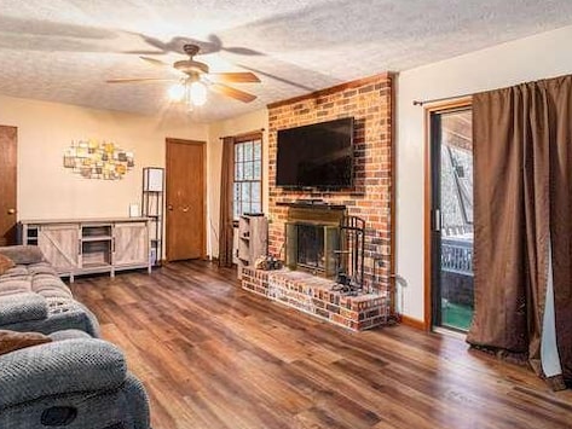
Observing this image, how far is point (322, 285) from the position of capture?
4155mm

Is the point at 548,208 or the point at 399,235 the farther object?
the point at 399,235

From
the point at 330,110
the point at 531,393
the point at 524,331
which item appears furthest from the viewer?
the point at 330,110

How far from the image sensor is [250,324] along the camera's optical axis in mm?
3755

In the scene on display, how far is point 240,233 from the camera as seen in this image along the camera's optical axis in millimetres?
5731

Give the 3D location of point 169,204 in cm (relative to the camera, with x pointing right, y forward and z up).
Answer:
(-193, 672, 16)

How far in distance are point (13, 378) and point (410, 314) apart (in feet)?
10.7

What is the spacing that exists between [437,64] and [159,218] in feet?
15.8

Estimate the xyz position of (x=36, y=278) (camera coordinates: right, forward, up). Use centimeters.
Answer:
(-210, 344, -54)

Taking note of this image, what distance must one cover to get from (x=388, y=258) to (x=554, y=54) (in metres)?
2.12

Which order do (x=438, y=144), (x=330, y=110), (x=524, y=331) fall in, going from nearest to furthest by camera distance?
(x=524, y=331), (x=438, y=144), (x=330, y=110)

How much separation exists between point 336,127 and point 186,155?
347cm

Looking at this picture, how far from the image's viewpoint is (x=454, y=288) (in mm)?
3777

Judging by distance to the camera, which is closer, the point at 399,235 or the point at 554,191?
the point at 554,191

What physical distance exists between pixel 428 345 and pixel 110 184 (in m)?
5.02

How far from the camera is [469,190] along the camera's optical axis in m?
3.54

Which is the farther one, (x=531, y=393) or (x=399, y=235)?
(x=399, y=235)

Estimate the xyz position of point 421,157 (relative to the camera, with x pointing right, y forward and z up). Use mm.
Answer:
(1257, 3700, 528)

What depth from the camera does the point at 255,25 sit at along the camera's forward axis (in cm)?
286

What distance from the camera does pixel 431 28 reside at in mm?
2858

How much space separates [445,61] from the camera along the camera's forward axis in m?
3.50

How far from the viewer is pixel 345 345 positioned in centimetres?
328

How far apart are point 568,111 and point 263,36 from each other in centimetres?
223
